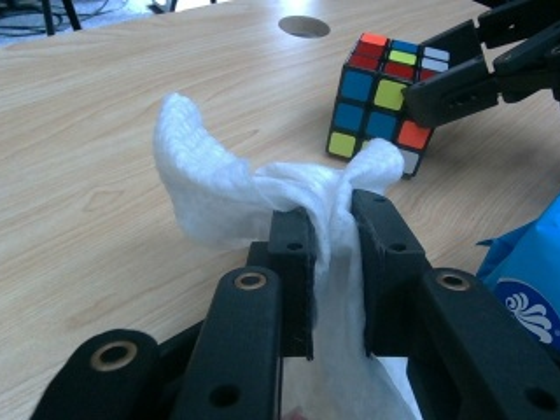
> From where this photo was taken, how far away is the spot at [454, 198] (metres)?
0.220
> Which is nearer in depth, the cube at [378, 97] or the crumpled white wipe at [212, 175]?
crumpled white wipe
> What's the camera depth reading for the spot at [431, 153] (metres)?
0.247
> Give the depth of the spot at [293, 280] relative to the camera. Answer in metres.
0.078
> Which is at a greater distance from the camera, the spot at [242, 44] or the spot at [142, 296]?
spot at [242, 44]
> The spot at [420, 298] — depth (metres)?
0.070
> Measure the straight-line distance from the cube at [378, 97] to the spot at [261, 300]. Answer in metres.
0.161
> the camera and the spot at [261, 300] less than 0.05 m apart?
No.
